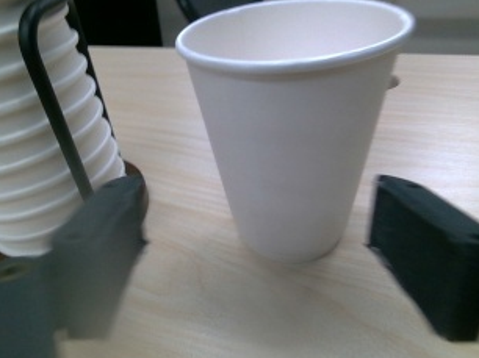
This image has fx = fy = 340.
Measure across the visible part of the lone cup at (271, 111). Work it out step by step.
Physical span ≈ 7.5 cm
Opposite edges: (192, 85), (370, 144)
Span in the image = sqrt((370 - 192)^2 + (144 - 85)^2) = 188 px
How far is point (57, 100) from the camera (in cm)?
14.4
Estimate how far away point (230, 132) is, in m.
0.130
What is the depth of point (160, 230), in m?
0.203
